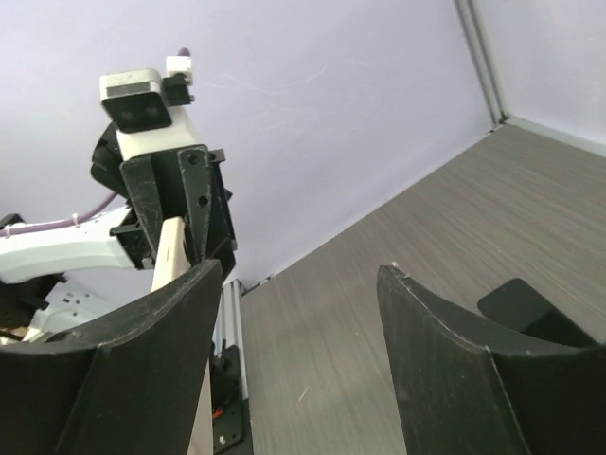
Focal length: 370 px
The distance from the camera to pixel (134,48) exceeds that to pixel (58,247) by 22 centimetres.
Seen from the camera, pixel (27,294) lies at a depth of 47 centimetres.
A straight line from pixel (20,163) to pixel (27,294) would be 35 centimetres long.
The camera depth at pixel (259,15) is 66 centimetres.
Pixel (20,163) appears at a camera distance of 69 centimetres.
The image puts pixel (386,281) at a depth of 13 centimetres.
Looking through the camera, pixel (507,275) is about 53 centimetres away.
